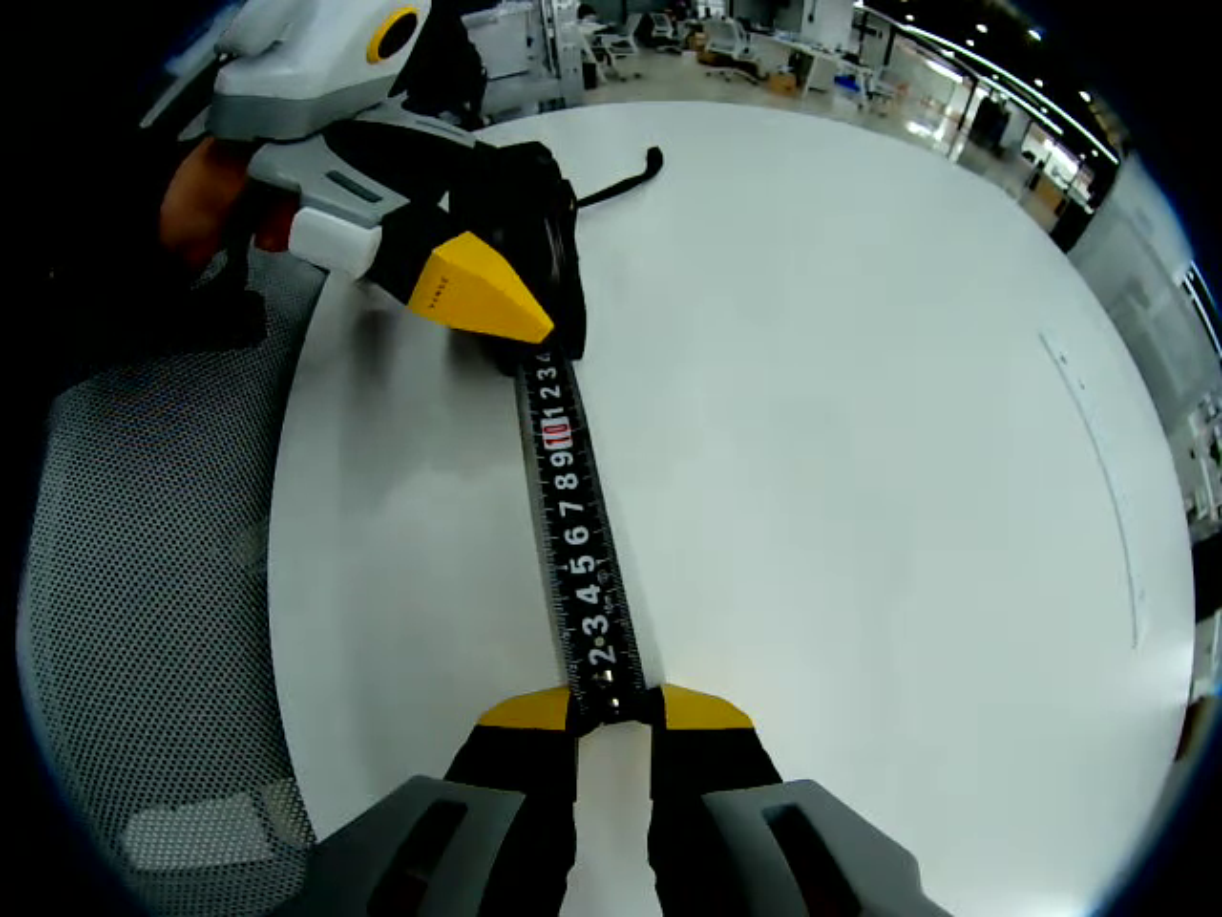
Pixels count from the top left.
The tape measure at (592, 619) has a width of 2.3 cm.
